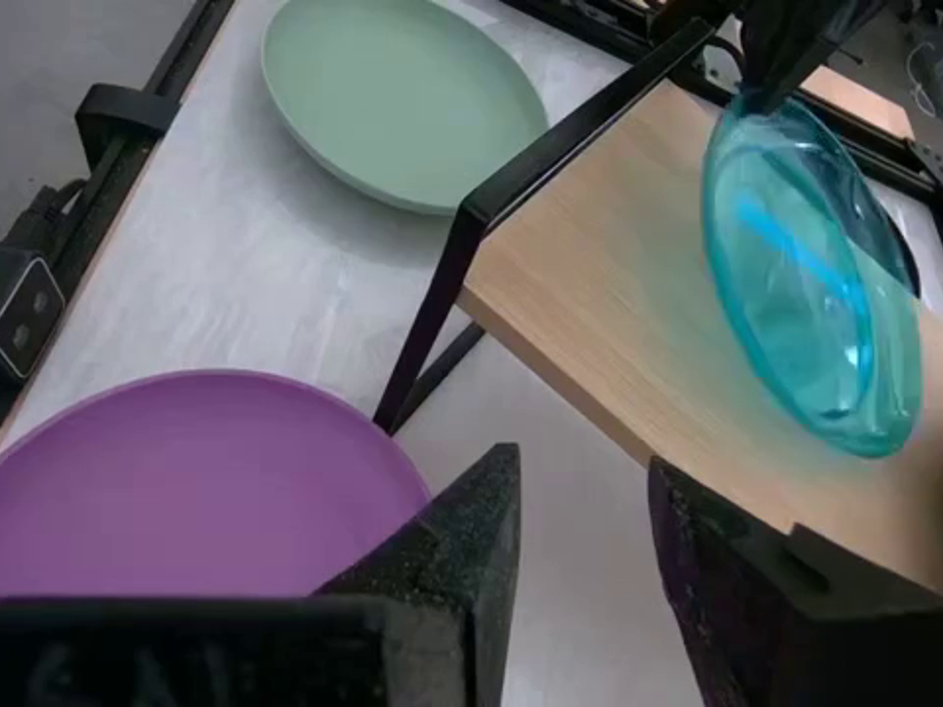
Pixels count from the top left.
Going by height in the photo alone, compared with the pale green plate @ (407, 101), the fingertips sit lower.
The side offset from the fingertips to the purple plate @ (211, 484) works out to 0.15 m left.
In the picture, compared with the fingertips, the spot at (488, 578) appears lower.
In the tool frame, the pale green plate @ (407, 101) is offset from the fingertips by 0.09 m left, 0.07 m up and 0.38 m forward.
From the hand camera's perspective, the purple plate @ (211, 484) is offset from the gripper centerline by 0.10 m down.
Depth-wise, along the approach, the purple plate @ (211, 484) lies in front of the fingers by 0.15 m.
